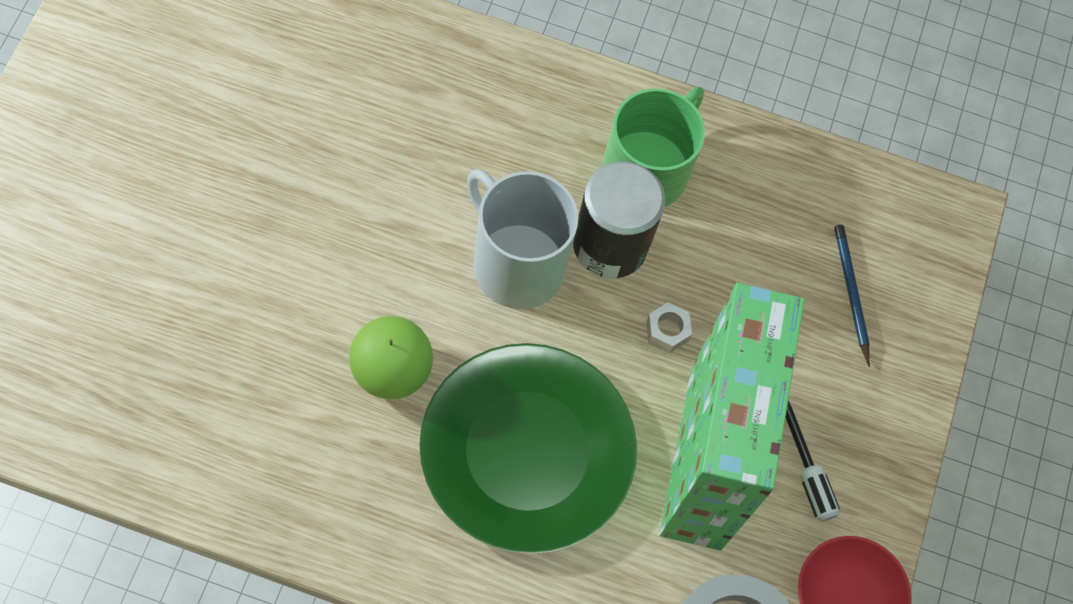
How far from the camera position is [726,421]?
120.7cm

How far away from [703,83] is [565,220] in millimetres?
1118

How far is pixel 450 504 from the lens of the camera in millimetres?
1363

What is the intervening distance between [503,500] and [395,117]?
0.405 m

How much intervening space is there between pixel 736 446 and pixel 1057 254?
4.576ft

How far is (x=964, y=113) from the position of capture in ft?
8.189

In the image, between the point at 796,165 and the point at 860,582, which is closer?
the point at 860,582

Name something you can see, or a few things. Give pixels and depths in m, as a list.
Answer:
- plate (528,448): 1.402 m
- nut (674,316): 1.456 m

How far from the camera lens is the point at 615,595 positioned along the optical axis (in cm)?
136.2

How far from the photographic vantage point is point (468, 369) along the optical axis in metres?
1.412

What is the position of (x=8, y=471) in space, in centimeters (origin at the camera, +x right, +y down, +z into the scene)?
(-46.8, 15.1, 135.8)

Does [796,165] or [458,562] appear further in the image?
[796,165]

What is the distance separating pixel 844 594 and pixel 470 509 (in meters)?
0.344

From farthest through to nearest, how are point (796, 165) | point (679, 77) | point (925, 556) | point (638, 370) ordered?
point (679, 77), point (925, 556), point (796, 165), point (638, 370)

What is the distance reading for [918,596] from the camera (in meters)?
2.185

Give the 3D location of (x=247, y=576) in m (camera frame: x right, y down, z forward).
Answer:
(-0.400, 0.380, 2.116)

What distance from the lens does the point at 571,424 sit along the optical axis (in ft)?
4.640

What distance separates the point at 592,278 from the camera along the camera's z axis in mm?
1476
